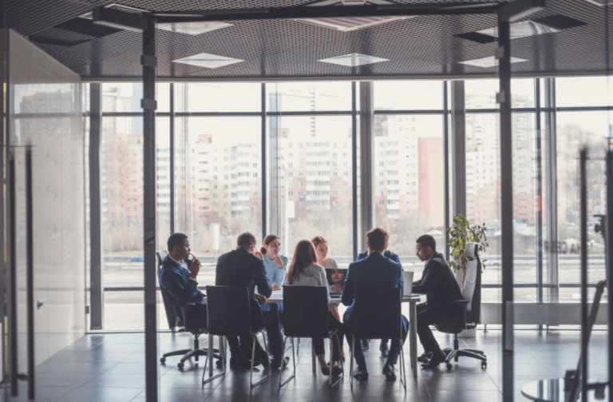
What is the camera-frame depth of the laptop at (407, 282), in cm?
563.3
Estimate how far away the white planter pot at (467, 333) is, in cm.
684.8
